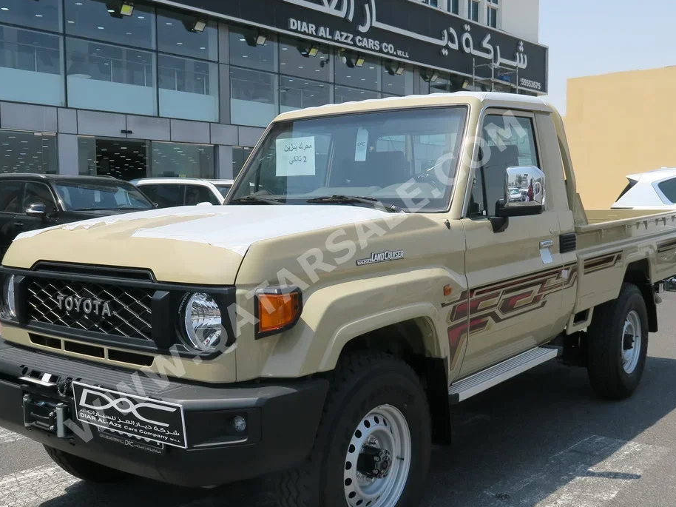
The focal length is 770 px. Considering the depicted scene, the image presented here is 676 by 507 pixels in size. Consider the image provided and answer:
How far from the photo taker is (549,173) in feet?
16.4

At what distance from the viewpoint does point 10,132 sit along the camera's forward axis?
1513 cm

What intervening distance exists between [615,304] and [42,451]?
4222mm

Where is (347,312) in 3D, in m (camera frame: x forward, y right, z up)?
(3.14, 0.04, -0.24)

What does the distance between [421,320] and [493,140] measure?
1.35 metres

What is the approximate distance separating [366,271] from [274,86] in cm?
1834

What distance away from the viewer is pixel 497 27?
3009 centimetres

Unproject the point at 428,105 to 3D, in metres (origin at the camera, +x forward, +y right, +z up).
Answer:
(4.35, 0.50, 0.82)

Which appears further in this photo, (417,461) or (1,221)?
(1,221)

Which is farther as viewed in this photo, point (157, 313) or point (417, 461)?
point (417, 461)

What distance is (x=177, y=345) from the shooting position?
9.80 ft

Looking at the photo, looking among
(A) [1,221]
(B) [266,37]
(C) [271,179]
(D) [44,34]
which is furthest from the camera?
(B) [266,37]

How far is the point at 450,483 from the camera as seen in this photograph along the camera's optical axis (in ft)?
14.3

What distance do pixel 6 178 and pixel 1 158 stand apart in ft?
12.3

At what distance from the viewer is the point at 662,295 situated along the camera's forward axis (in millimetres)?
12657

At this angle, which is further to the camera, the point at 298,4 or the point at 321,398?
the point at 298,4

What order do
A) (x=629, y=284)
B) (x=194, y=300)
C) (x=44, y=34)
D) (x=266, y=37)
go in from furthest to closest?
1. (x=266, y=37)
2. (x=44, y=34)
3. (x=629, y=284)
4. (x=194, y=300)

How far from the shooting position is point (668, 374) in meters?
7.15

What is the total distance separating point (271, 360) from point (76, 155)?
14.4 meters

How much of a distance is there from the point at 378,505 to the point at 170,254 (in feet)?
4.81

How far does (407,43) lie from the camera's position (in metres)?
24.6

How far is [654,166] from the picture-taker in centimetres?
3532

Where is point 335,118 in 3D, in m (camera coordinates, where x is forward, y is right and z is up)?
(4.62, -0.02, 0.80)
